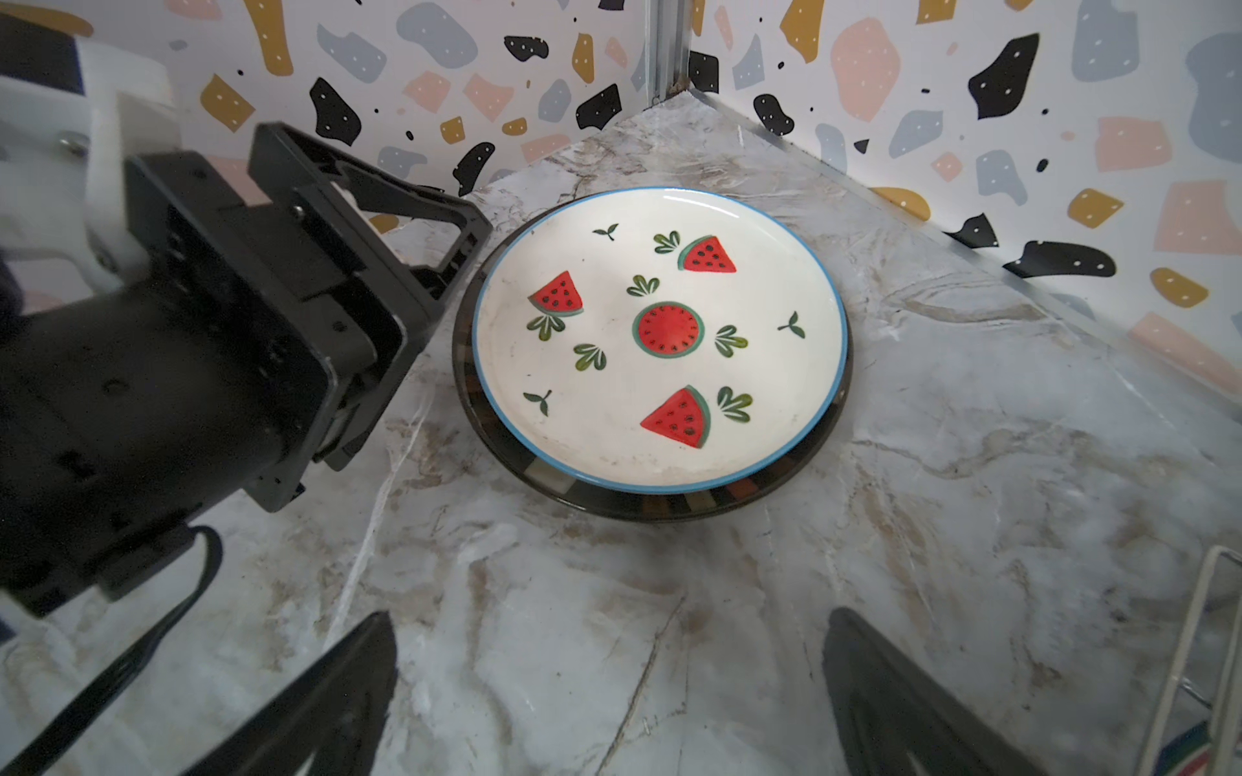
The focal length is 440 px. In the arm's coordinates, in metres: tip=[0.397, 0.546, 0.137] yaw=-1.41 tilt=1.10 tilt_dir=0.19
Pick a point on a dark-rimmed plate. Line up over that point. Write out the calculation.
Dark-rimmed plate: at (671, 499)
Where the gripper would land: (619, 677)
Offset right in the picture: about 0.024 m
Offset up in the picture: about 0.061 m
Picture right, in the arm's axes = (cos(yaw), sin(yaw)) = (cos(-1.41), sin(-1.41)) = (0.160, -0.987)
Picture up, in the arm's axes = (-sin(yaw), cos(yaw)) = (0.987, 0.160)
Move = offset right * picture right + offset up * picture up = 0.024 * (0.160, -0.987) + 0.061 * (0.987, 0.160) = (0.064, -0.014) m
Goal = tip + move = (0.397, 0.546) + (0.064, -0.014) = (0.461, 0.532) m
Distance to move = sqrt(0.064^2 + (-0.014)^2) = 0.066 m
Lined up before moving (within 0.02 m)? 0.066 >= 0.02, so no
